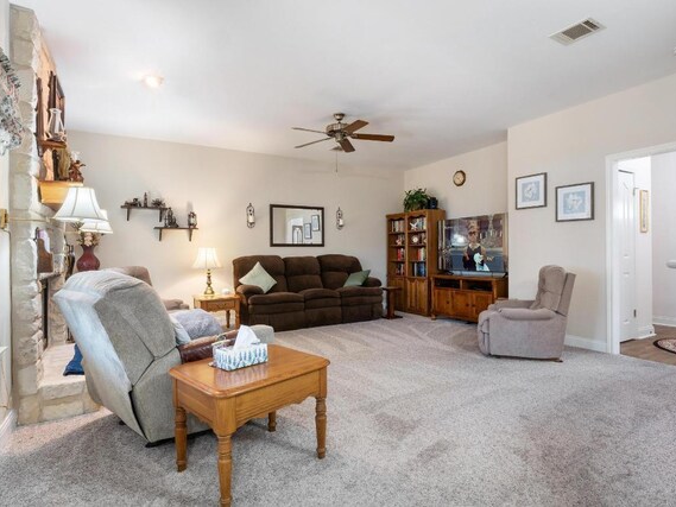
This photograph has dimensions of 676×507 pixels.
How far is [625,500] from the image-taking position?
5.77 feet

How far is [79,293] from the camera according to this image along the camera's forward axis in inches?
81.8

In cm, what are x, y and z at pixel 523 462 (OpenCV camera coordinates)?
(96, 108, 207)

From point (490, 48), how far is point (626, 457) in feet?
9.45

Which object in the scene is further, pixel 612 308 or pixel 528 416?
pixel 612 308

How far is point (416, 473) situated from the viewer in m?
1.98

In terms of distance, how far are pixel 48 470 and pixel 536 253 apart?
16.2 feet

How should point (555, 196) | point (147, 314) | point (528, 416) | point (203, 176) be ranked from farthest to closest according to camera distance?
point (203, 176) → point (555, 196) → point (528, 416) → point (147, 314)

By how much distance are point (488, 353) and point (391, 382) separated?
132cm

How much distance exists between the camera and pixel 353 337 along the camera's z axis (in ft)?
16.7

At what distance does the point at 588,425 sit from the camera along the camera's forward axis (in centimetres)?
250

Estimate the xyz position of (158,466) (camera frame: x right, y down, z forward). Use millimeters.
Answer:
(-917, 1088, 2066)

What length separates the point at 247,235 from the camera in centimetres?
622

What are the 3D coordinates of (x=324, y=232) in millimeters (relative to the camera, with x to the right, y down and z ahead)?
(-223, -369, 6943)

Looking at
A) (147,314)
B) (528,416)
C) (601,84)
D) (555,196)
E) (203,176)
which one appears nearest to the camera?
(147,314)

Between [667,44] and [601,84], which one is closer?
[667,44]

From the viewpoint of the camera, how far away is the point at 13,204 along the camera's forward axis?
2.53 metres

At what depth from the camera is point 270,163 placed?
644 cm

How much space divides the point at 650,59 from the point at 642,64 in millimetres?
81

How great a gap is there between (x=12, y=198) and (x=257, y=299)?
3.16 metres

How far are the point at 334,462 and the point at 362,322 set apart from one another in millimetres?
4091

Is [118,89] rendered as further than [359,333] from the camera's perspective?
No

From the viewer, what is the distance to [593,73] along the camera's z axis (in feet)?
11.7
